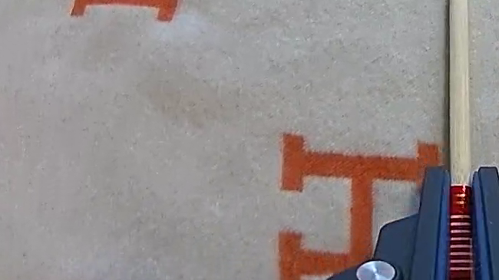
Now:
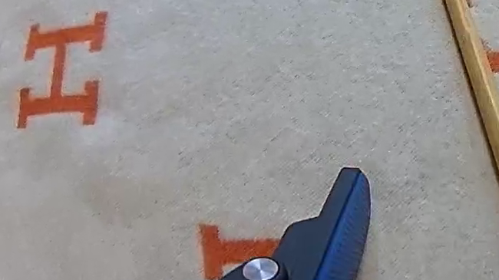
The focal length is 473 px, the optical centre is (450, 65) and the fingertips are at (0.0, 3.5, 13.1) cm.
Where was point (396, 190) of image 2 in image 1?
[487, 123]
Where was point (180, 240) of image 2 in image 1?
[259, 147]
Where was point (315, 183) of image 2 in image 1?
[412, 107]
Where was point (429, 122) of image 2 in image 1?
out of view
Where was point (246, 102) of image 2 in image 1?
[348, 23]
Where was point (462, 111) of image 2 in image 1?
out of view
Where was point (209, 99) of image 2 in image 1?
[309, 15]
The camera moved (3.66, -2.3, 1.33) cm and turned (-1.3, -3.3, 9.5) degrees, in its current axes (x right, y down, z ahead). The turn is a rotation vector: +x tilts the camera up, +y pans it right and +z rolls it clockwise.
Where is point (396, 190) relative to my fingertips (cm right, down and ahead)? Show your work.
Same point in image 1: (487, 123)
Lens distortion: small
Corrected for the turn = (487, 123) rotated by (1.3, 3.3, -9.5) degrees = (523, 103)
Disparity in x = 523 - 396 = 127 px
Pixels from centre = 523 - 450 = 73 px
Depth = (focal length * move right - pixels from centre * move ahead) / disparity = (473 * 3.66 - 73 * 1.33) / 127 = (1731.18 - 97.09) / 127 = 1634.09 / 127 = 12.9 cm
Right of the camera = (x - centre x) * depth / focal length = (396 - 450) * 12.9 / 473 = -1.5 cm
Down from the camera = (y - centre y) * depth / focal length = (190 - 65) * 12.9 / 473 = 3.4 cm
Offset = (right, down, depth) - fingertips = (-1.5, 3.4, 12.9) - (0.0, 3.5, 13.1) = (-1.5, -0.1, -0.2) cm
Would closing now pinch that exact spot? yes
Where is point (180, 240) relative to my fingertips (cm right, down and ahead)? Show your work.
Same point in image 1: (259, 147)
Lens distortion: too large to triangulate
Estimated depth: about 11.6 cm
Right of the camera: about -8.0 cm
Down from the camera: about 5.2 cm
Offset = (right, down, depth) - fingertips = (-8.0, 5.2, 11.6) - (0.0, 3.5, 13.1) = (-8.0, 1.7, -1.5) cm
Would closing now pinch that exact spot? no
